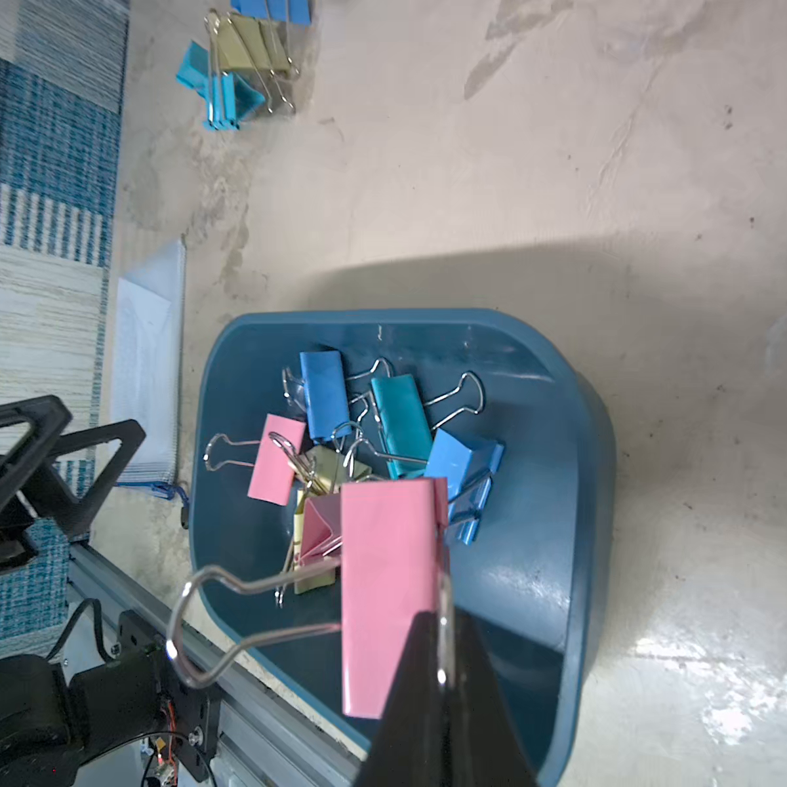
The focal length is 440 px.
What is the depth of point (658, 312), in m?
0.181
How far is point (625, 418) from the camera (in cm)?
18.7
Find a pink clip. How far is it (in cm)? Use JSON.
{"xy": [391, 512], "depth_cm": 10.4}
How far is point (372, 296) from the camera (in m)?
0.283
